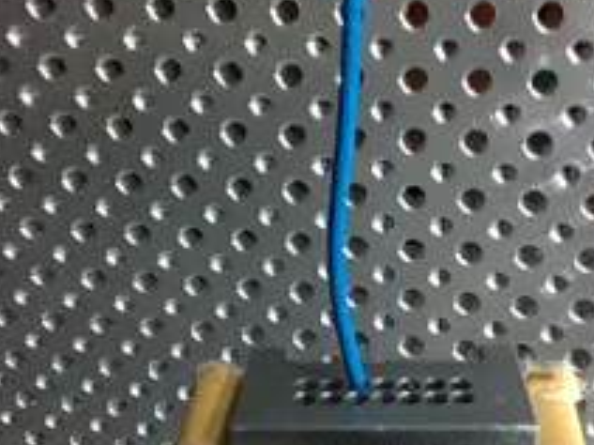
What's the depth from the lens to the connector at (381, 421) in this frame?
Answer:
The distance from the camera to the connector at (381, 421) comes out to 0.11m.
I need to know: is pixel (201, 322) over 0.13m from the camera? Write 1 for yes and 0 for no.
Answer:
1
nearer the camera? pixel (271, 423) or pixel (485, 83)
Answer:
Of pixel (271, 423) and pixel (485, 83), the lower depth value goes to pixel (271, 423).
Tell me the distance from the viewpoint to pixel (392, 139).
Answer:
The distance from the camera to pixel (392, 139) is 0.28m.
